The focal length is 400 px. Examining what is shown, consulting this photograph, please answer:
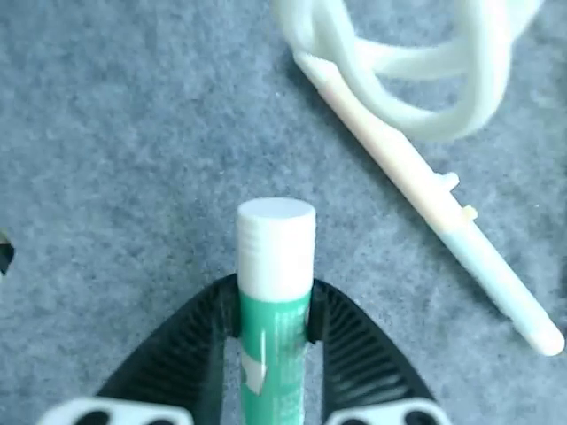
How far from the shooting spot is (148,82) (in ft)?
0.43

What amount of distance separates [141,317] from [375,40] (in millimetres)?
126

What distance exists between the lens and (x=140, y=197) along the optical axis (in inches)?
5.46

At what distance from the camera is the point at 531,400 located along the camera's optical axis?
0.508 feet

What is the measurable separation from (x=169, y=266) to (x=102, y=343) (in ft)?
0.13

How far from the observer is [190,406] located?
0.08 meters

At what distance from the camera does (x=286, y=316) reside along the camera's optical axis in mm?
111

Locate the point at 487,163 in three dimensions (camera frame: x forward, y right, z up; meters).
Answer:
(0.136, 0.066, 0.017)

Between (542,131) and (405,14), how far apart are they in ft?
0.20

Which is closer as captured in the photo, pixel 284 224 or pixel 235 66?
pixel 284 224

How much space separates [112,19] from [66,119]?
3.6cm

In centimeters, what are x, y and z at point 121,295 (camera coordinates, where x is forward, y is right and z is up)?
(14.6, -6.3, -3.0)

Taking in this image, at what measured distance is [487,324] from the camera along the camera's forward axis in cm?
14.9

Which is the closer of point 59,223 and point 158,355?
point 158,355

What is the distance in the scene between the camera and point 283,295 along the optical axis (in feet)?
0.36

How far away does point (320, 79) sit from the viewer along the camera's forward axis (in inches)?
4.87

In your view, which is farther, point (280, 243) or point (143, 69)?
point (143, 69)

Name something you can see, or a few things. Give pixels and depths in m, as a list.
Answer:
- round green glue stick [275, 234]: 0.103 m
- slim white pen [416, 189]: 0.131 m
